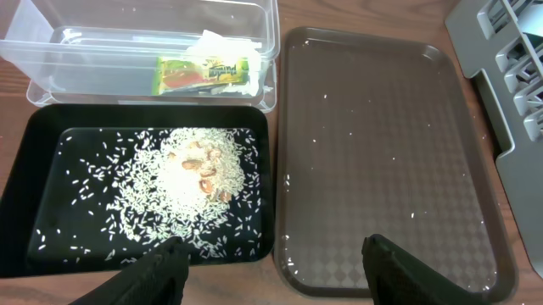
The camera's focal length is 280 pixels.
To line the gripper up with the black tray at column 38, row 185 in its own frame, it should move 26.4cm left and 9.5cm down.
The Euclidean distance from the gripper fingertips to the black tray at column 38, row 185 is 33.8cm.
